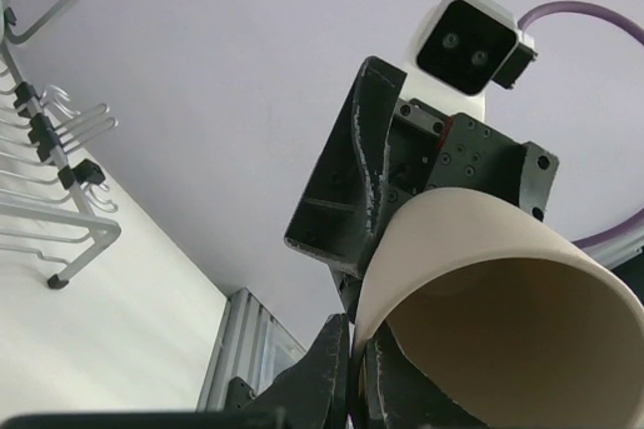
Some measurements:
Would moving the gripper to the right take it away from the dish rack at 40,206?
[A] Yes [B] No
[A]
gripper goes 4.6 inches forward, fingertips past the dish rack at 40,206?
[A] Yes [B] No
[B]
